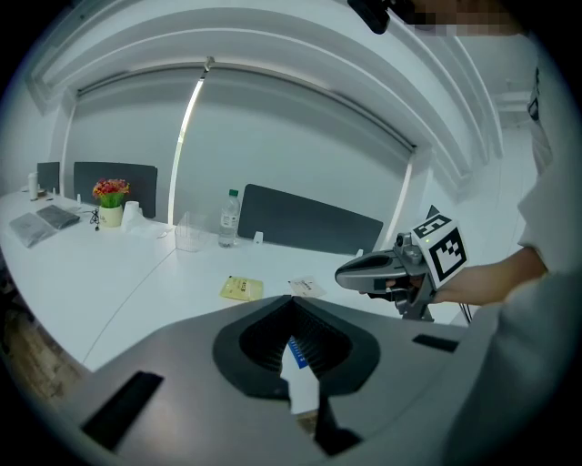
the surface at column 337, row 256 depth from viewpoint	72 cm
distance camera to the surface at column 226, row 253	47 cm
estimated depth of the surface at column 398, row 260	17 cm
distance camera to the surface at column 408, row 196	99 cm
